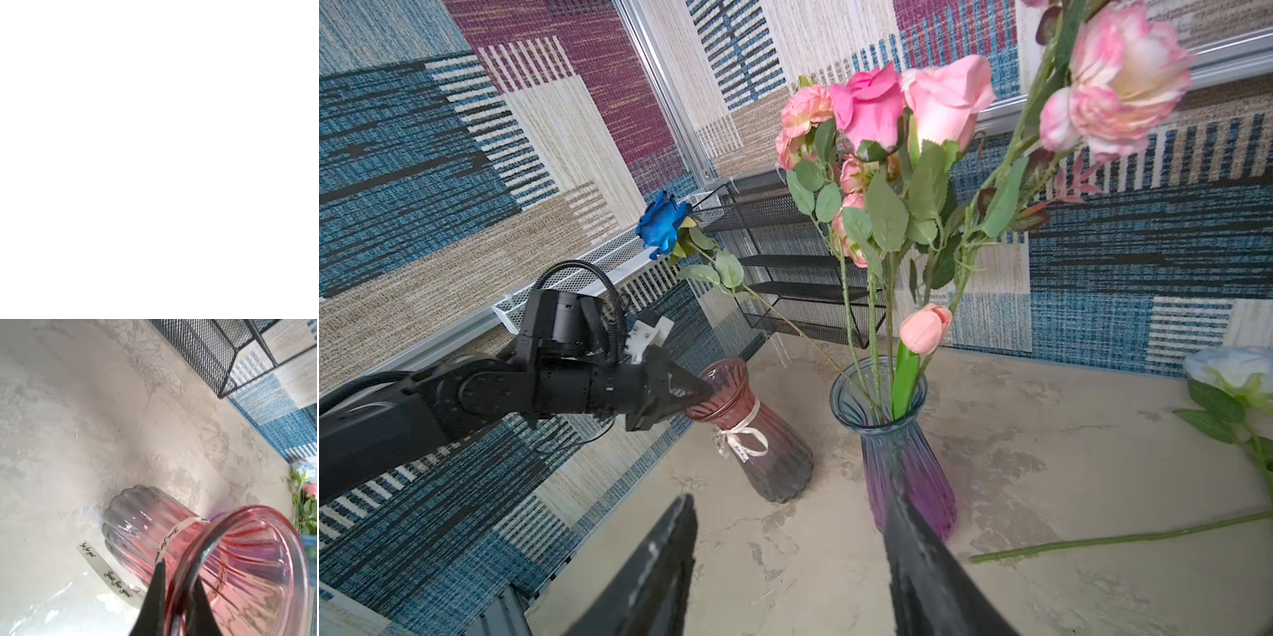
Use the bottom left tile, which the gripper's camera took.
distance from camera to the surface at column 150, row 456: 0.317 meters
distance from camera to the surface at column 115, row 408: 0.297 meters
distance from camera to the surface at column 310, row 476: 0.531 meters
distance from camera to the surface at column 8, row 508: 0.229 meters
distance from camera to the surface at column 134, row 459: 0.303 meters
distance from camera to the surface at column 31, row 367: 0.252 meters
